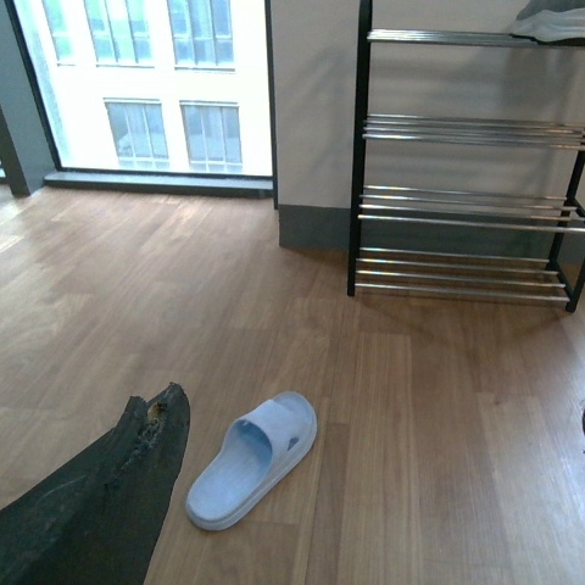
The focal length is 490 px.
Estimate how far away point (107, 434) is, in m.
0.079
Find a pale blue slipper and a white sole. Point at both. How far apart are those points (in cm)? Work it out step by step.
Pale blue slipper: at (272, 438), depth ≈ 64.9 cm
White sole: at (549, 27), depth ≈ 76.9 cm
Offset across the image ≈ 75.1 cm
Depth offset = 76.9 − 64.9 = 12.0 cm
Straight-line distance = √(offset across the image² + depth offset²) = √(75.1² + 12.0²) = 76.1 cm
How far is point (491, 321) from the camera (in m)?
1.011
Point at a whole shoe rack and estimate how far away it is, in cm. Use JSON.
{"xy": [378, 268], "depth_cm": 119.4}
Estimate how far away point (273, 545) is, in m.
0.597
